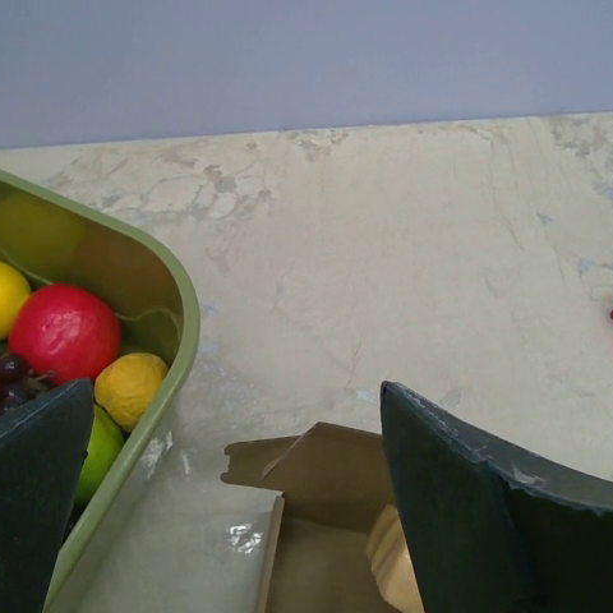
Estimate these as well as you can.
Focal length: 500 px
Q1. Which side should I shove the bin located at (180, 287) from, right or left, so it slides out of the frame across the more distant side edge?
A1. left

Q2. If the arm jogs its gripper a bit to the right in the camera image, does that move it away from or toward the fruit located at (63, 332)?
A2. away from

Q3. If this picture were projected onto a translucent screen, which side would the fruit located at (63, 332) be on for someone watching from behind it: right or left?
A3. right

